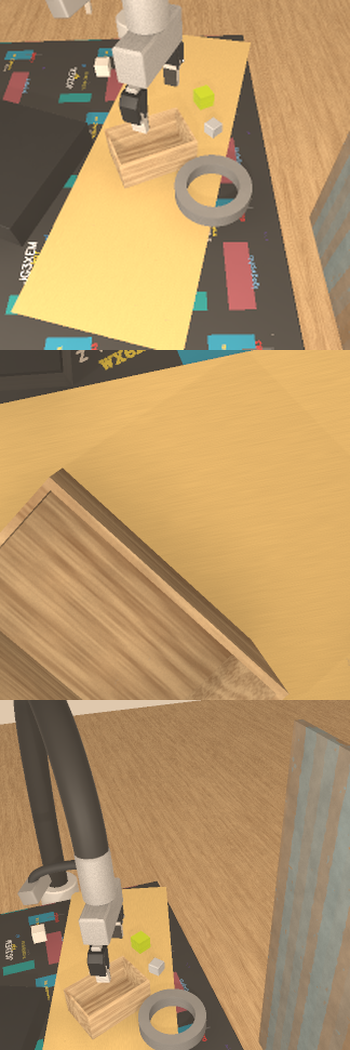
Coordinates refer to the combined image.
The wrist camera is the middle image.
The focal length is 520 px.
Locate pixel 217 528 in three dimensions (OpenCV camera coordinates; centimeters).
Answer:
(1.9, 0.2, 24.1)

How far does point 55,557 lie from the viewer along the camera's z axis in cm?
23.1

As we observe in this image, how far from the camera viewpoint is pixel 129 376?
0.225 metres

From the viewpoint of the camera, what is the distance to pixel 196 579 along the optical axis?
24.4 cm

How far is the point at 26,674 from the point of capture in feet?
0.722

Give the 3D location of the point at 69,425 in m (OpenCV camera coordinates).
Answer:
(-0.046, -0.043, 0.225)

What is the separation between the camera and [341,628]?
25.7 centimetres

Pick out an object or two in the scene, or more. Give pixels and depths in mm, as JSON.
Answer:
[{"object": "bin", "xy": [100, 650], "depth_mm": 241}]

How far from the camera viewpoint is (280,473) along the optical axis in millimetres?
240

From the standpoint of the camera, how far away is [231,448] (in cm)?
23.6

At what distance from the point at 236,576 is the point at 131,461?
0.235ft

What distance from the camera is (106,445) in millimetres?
229
